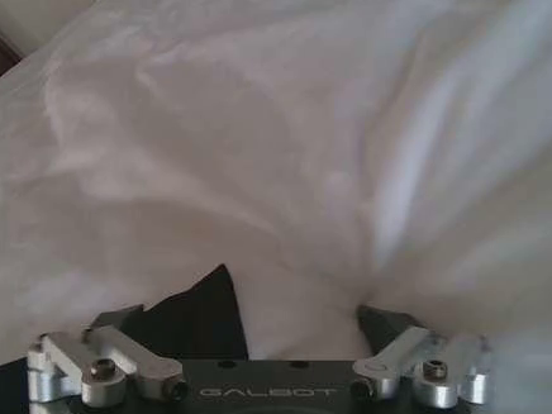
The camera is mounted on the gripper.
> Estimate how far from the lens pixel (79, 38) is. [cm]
Approx. 77.3 cm
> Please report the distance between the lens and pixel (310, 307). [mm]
Approx. 184 mm
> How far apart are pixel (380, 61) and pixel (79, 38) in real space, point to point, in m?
Approx. 0.657 m
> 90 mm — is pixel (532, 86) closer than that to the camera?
Nope
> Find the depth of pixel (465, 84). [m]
Approx. 0.209 m
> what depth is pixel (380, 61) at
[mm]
Approx. 270 mm
